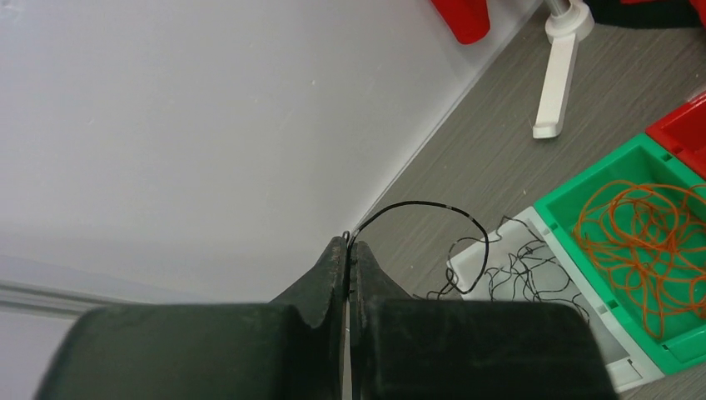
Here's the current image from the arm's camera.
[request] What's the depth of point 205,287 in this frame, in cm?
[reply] The camera is 66.1 centimetres from point 205,287.
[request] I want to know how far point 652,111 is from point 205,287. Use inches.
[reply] The distance is about 28.3 inches.
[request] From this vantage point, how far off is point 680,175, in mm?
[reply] It's roughly 312 millimetres from the lens.
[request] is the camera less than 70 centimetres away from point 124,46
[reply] yes
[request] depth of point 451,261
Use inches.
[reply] The depth is 17.4 inches.
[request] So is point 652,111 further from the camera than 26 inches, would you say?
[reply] no
